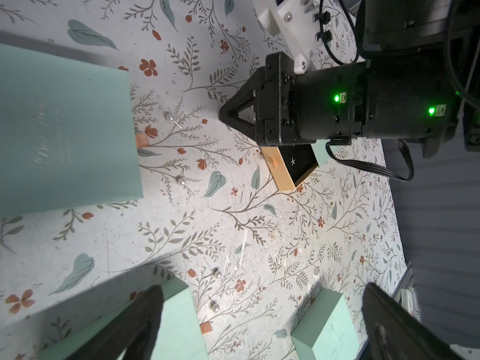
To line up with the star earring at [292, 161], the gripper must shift right.
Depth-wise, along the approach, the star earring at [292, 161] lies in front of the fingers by eight inches.
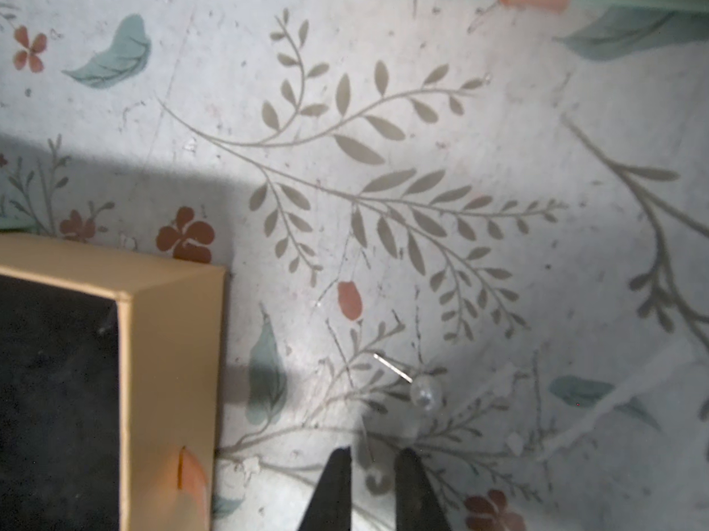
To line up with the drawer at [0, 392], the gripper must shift left.
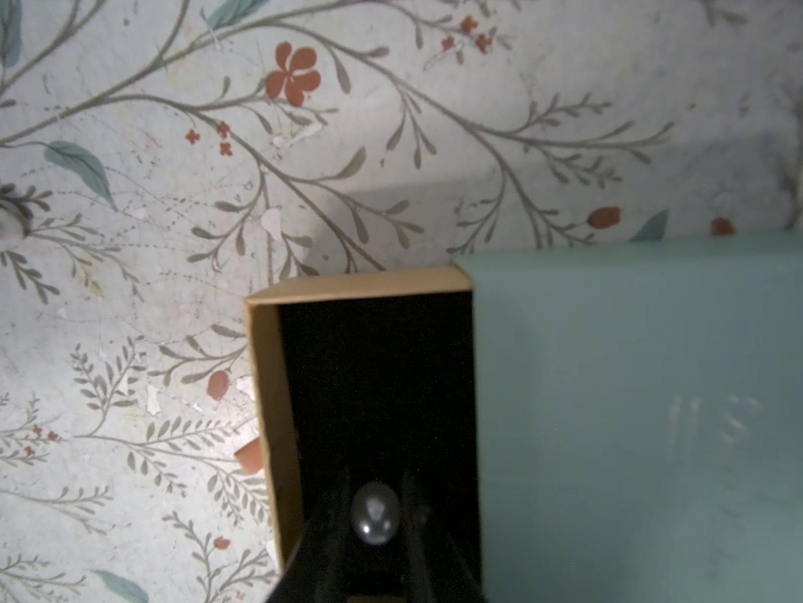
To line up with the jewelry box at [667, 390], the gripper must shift right.
